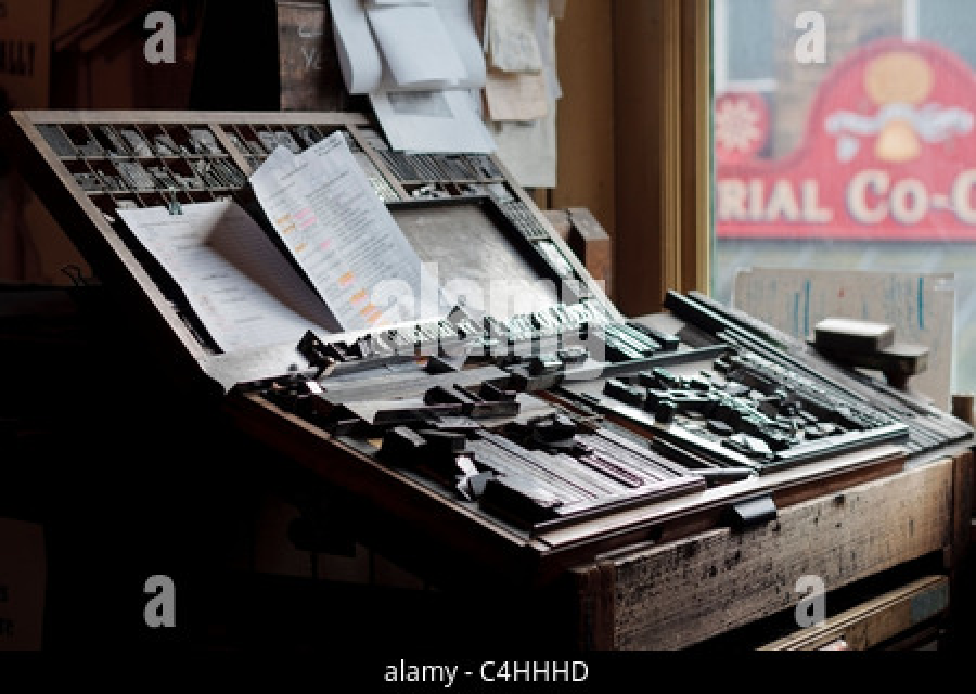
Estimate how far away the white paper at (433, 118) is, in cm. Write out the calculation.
Opposite edges: (369, 96), (496, 148)
True size ≈ 35.6 cm
Apparent size = √((496 - 369)² + (148 - 96)²) = 137 px
Focal length ≈ 1370 px
Depth = focal length · true size / apparent size = 1370 · 35.6 / 137 = 356.0 cm
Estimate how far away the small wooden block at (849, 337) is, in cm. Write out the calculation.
Opposite edges: (813, 332), (894, 337)
True size ≈ 19.2 cm
Apparent size = √((894 - 813)² + (337 - 332)²) = 81 px
Depth = focal length · true size / apparent size = 1370 · 19.2 / 81 = 324.7 cm
